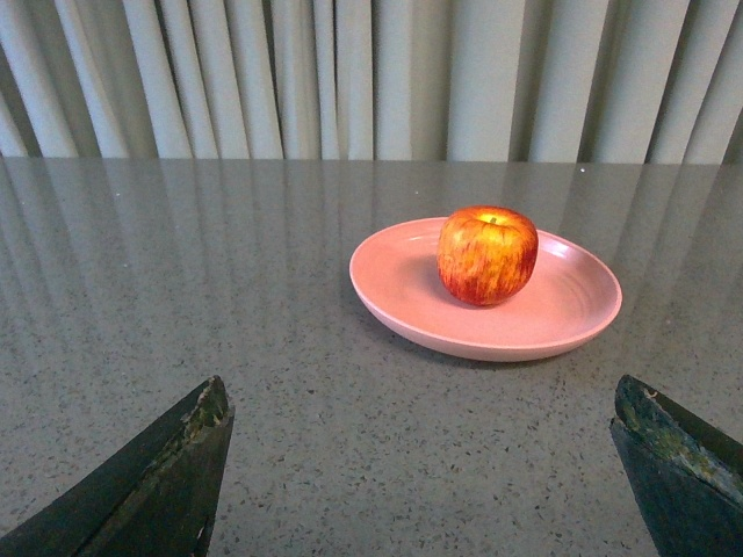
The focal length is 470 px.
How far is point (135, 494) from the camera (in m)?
0.066
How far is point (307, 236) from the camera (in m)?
0.463
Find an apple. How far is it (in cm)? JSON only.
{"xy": [488, 254], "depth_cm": 30.1}
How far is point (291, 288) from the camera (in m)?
0.371
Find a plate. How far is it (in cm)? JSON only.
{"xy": [557, 326], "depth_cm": 31.6}
